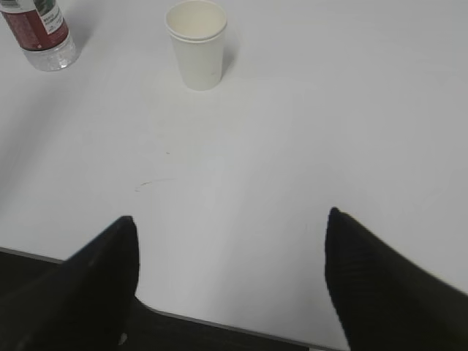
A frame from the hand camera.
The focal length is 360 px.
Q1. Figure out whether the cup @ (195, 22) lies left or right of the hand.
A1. Left.

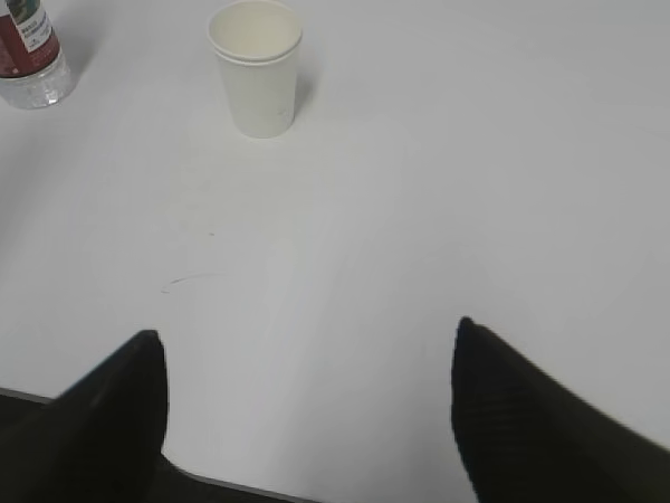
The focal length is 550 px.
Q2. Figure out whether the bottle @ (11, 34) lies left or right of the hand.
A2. Left.

